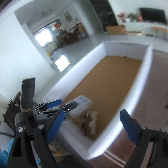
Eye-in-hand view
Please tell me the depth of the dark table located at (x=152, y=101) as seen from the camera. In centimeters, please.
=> The dark table located at (x=152, y=101) sits about 18.7 centimeters away.
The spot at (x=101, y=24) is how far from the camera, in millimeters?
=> About 2721 millimeters from the camera.
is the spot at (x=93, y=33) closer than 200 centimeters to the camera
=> No.
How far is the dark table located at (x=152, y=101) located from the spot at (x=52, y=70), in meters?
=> roughly 2.160 meters
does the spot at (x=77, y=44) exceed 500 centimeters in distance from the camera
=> No.
